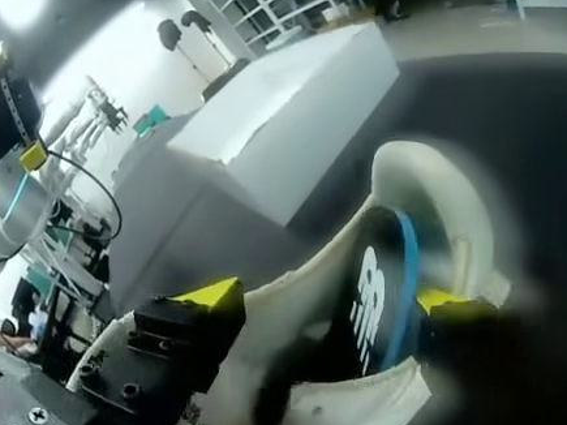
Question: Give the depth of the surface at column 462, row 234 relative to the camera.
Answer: The z-distance from the camera to the surface at column 462, row 234 is 0.097 m.

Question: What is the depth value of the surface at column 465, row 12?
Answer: The surface at column 465, row 12 lies at roughly 1.759 m from the camera.

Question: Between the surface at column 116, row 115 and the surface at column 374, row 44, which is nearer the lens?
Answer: Between the surface at column 374, row 44 and the surface at column 116, row 115, the one closer to the camera is the surface at column 374, row 44.

